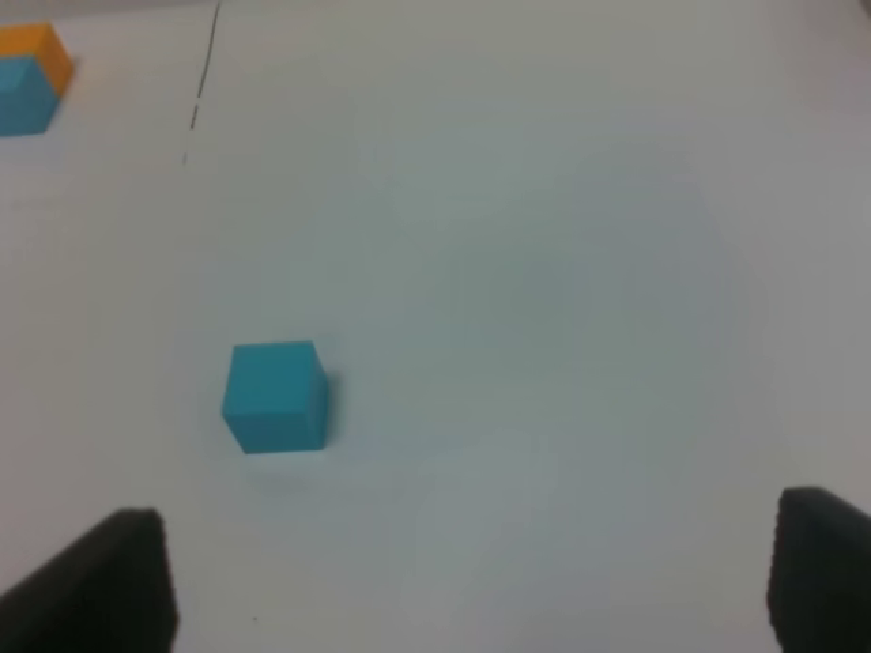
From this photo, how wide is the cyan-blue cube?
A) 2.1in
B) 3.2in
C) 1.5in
A

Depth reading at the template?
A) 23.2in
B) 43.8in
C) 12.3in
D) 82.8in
A

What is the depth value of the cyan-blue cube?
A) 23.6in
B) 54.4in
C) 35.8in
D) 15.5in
D

